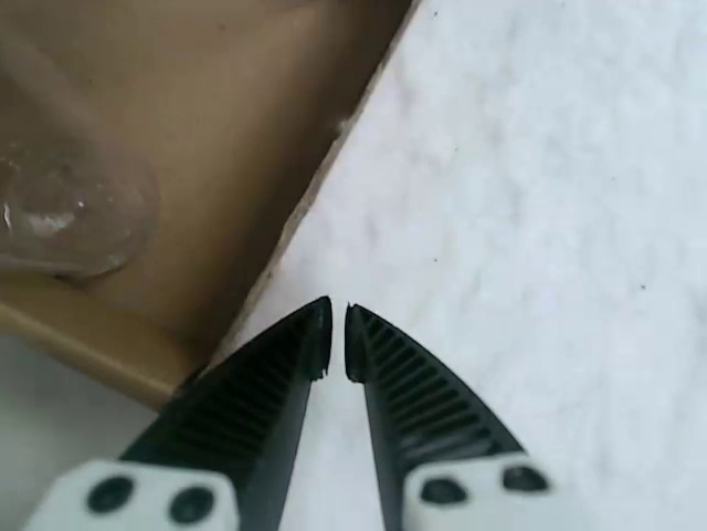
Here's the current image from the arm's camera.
Estimate the true distance between point x=483, y=439 and point x=123, y=497. Tell me briefly.
Around 6.0 cm, point to point.
Estimate how far point x=251, y=368 lies from point x=405, y=379 in the physical scene. Answer in a sentence.
It comes to 3.4 cm.
What's the as-the-crow-flies distance from point x=246, y=367 to point x=281, y=403? Tell me briefly.
Just about 1.4 cm.
Point x=234, y=462 or point x=246, y=367, farther from camera? Answer in a sentence.
Point x=246, y=367 is farther.
Find how much deeper point x=405, y=379 is than point x=123, y=497 in this image. Answer in a sentence.
It's 3.1 cm farther away.
How far away does point x=281, y=403 sit from the point where this was shot? Answer in a sentence.
The depth is 10.1 cm.
Estimate how far from the lens point x=251, y=368 is. Answer in a sentence.
That's 11.1 cm.
What's the range from the camera to point x=483, y=439? Tell me briefly.
Roughly 9.1 cm.
